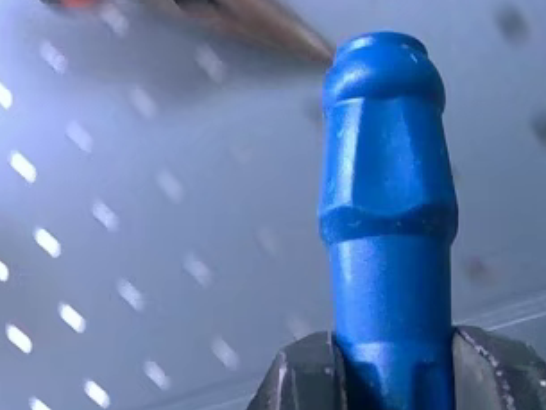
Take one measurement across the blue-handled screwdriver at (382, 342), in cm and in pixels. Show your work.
Actual size ≈ 1.5 cm
Endpoints: (337, 343), (450, 341)
Apparent size = sqrt((450 - 337)^2 + (343 - 341)^2) = 113 px
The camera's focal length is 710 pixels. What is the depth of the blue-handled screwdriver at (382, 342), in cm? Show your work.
Distance = focal length * actual size / apparent size = 710 * 1.5 / 113 = 9.4 cm
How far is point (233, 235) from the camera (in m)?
0.188
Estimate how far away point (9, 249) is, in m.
0.210
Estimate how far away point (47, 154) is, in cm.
20.1
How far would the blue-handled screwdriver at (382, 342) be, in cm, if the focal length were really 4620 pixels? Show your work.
Distance = focal length * actual size / apparent size = 4620 * 1.5 / 113 = 61.3 cm
